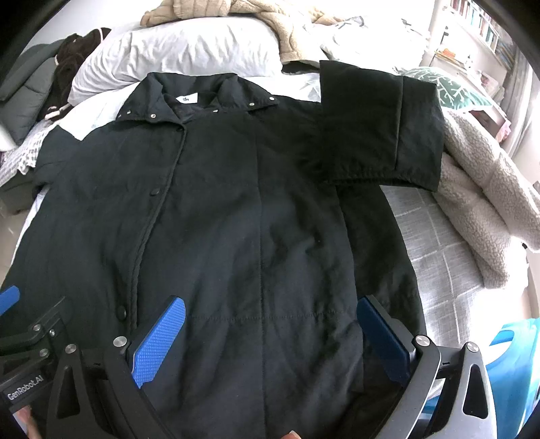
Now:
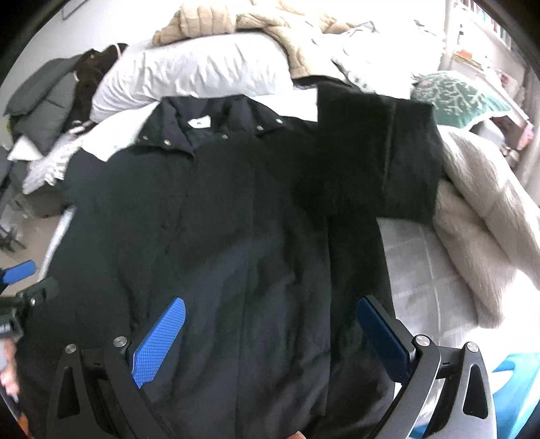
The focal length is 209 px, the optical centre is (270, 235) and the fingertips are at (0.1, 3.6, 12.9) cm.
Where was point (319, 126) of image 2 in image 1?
[323, 98]
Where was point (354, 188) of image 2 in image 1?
[368, 154]
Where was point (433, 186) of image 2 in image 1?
[439, 156]
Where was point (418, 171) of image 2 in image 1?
[425, 141]
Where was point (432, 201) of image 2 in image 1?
[438, 169]
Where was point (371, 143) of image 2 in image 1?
[382, 112]
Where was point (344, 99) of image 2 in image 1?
[350, 72]
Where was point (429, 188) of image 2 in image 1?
[436, 158]
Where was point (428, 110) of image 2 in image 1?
[432, 87]
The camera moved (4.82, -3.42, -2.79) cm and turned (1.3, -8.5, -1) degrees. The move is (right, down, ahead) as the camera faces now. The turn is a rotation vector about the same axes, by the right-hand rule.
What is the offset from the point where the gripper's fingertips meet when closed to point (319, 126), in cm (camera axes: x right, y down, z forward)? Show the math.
In image 1: (323, 98)
Lens distortion: too large to triangulate
Depth by eye ≈ 26.2 cm
Right of the camera ≈ 7.0 cm
Down from the camera ≈ -15.5 cm
From the fingertips = (right, down, depth) - fingertips = (7.0, -15.5, 26.2) - (0.1, 3.6, 12.9) = (6.9, -19.1, 13.3) cm
Is that point where the fingertips would close? no
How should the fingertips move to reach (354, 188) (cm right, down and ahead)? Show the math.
In image 1: (368, 154)
Lens distortion: too large to triangulate
Depth by eye ≈ 21.8 cm
Right of the camera ≈ 9.5 cm
Down from the camera ≈ -5.2 cm
From the fingertips = (right, down, depth) - fingertips = (9.5, -5.2, 21.8) - (0.1, 3.6, 12.9) = (9.4, -8.8, 8.9) cm
Is that point where the fingertips would close? no
